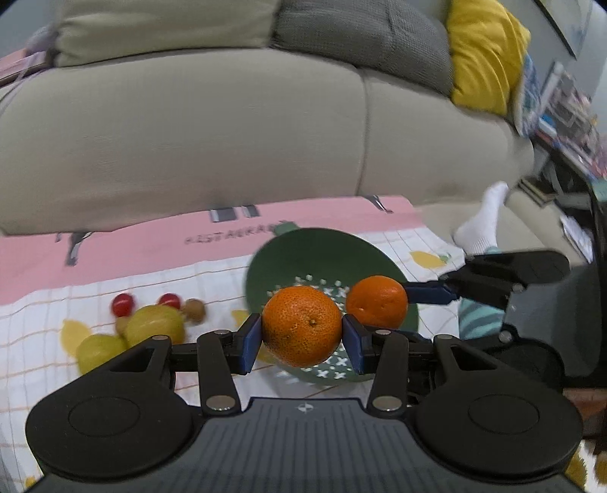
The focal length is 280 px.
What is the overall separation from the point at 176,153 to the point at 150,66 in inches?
6.47

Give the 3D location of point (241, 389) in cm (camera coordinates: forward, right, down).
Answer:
(27.3, -6.8, 14.8)

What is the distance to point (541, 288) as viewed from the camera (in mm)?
118

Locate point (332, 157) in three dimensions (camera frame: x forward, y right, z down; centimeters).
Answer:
(53.1, 5.3, -18.4)

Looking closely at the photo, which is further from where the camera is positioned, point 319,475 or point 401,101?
point 401,101

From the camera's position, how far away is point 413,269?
1.558 feet

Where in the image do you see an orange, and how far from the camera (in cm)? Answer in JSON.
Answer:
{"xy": [302, 325], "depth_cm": 12.5}

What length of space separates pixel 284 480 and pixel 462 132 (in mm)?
837

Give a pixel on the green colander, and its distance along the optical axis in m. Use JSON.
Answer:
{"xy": [326, 247], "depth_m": 0.364}

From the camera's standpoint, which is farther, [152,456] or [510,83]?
[510,83]

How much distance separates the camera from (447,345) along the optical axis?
0.088 m

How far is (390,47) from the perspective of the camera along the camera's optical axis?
0.467 m

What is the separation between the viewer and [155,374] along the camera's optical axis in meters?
0.070

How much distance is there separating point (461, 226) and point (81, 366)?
2.393ft

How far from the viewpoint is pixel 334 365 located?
11.92 inches

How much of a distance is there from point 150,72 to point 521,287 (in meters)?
0.528

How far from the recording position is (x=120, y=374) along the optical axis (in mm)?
62

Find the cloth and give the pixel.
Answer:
(38,326)

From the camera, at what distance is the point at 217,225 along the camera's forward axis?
441 mm

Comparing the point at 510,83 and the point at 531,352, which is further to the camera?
the point at 510,83
